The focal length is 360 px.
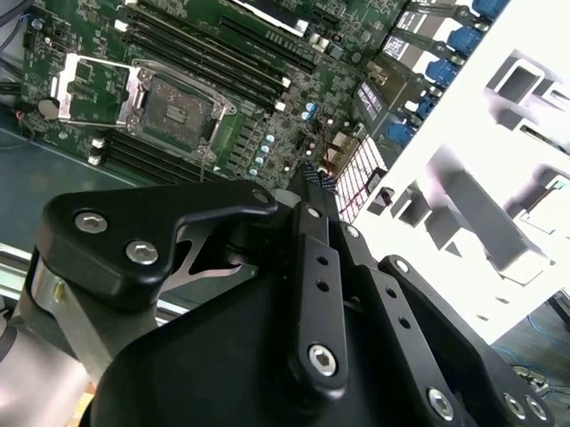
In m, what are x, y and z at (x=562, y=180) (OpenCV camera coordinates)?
(0.293, -0.033, 0.367)

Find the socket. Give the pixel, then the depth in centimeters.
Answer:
(174, 110), 34.0 centimeters

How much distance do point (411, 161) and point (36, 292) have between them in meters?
0.184

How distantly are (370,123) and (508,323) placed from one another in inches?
17.23

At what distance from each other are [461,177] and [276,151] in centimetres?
20.2

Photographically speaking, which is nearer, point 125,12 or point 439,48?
point 439,48

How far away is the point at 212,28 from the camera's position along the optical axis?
0.302 metres

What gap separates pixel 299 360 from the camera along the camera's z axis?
6.0 cm

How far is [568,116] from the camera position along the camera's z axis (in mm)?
345

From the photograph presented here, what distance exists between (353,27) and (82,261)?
30.0cm

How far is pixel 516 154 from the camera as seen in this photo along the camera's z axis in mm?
368

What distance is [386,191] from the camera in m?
0.211

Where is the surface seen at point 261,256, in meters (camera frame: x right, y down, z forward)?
(-0.007, 0.014, 0.111)

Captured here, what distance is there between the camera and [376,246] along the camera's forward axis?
1.459 ft

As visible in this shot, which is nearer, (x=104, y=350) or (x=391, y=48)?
(x=104, y=350)

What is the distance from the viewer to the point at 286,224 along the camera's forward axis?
113mm

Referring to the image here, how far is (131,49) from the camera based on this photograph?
1.028ft

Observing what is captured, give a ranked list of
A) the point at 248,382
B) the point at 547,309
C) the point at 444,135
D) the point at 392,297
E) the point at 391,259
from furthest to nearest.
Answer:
the point at 547,309
the point at 444,135
the point at 391,259
the point at 392,297
the point at 248,382
